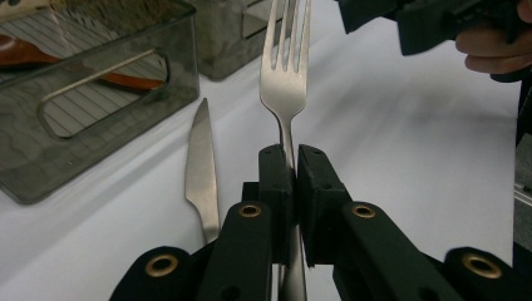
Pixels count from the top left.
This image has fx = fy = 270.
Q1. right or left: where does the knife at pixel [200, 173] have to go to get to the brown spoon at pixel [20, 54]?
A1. Left.

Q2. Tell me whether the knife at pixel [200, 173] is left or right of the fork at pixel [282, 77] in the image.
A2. Left.

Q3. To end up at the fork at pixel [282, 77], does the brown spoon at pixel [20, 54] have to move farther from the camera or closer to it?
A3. Closer.

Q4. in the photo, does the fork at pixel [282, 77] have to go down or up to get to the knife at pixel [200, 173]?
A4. Down.

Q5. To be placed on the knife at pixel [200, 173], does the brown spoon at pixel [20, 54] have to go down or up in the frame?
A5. Down.

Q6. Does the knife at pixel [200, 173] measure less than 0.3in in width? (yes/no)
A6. No.

